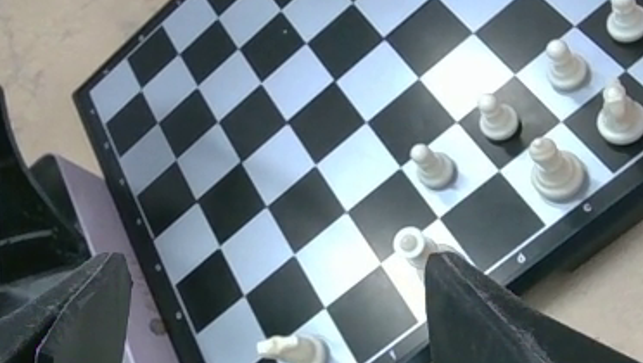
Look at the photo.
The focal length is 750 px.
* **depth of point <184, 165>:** 15.9 in
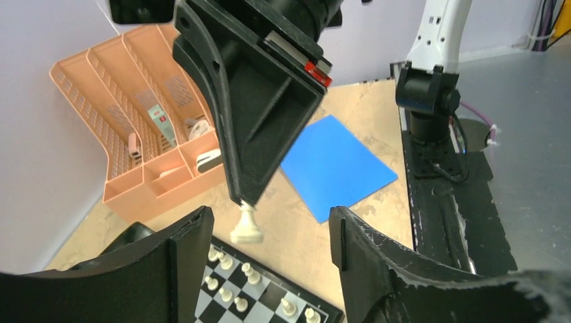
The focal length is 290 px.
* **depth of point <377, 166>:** 20.8 in
